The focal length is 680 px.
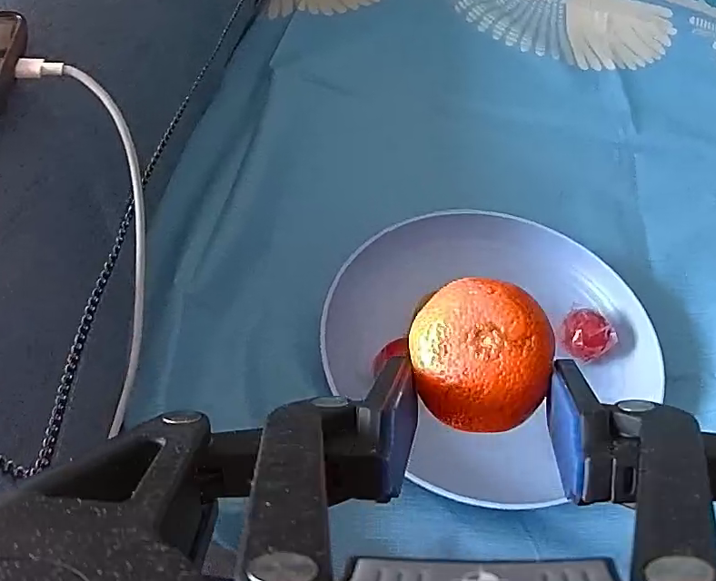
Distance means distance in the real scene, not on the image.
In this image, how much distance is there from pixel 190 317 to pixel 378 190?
6.50 inches

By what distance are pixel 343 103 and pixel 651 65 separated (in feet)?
1.042

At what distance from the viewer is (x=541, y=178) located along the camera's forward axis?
49.2 centimetres

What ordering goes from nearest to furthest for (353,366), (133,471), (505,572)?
(505,572) → (133,471) → (353,366)

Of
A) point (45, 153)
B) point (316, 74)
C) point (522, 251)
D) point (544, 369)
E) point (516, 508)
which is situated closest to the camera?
point (544, 369)

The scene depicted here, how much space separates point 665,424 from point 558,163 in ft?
1.442

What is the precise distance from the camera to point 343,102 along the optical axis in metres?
0.511

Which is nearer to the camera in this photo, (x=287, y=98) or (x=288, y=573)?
(x=288, y=573)

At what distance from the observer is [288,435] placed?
0.317 feet

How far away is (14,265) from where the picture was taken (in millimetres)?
268

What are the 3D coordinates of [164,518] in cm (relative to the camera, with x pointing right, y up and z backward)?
(-2.4, -2.7, -7.6)

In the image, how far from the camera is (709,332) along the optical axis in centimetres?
40.9

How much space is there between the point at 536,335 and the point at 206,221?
314mm

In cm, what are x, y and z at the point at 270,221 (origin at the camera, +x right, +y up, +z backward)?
(-5.6, 4.3, -43.0)

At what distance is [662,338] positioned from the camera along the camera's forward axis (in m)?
0.408

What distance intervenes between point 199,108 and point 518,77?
275 mm

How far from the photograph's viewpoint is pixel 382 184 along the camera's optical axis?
0.467 m

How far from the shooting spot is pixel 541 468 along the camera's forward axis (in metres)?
0.343

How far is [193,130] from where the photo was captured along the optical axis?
47.7 centimetres

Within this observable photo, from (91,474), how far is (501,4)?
643mm

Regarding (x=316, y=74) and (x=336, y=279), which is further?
(x=316, y=74)

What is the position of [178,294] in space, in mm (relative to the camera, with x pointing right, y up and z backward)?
(-102, -4, -376)

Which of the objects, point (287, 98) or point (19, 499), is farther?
point (287, 98)
